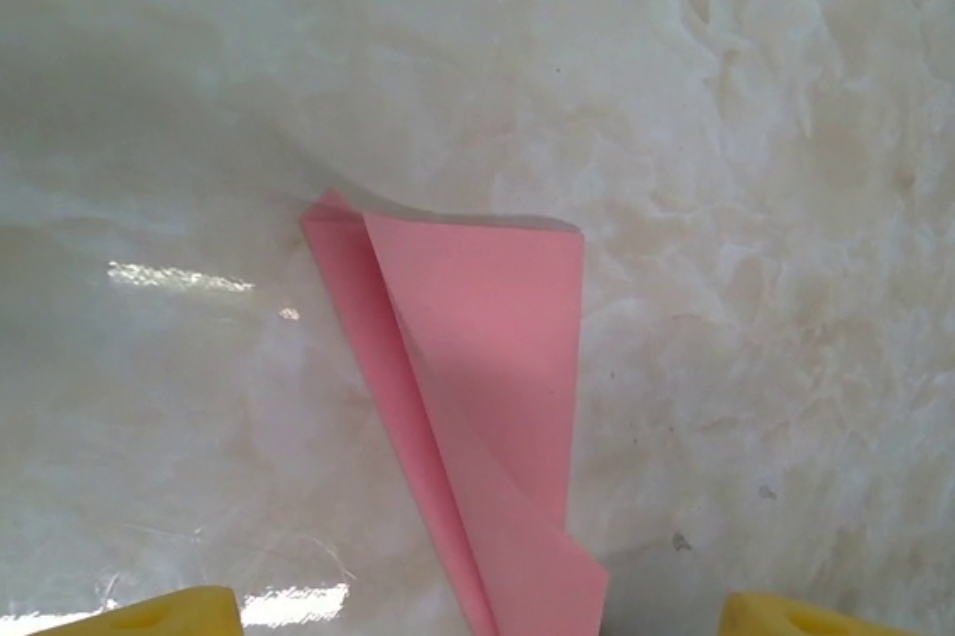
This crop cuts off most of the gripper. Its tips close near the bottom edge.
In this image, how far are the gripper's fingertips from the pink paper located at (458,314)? ~4.0 in
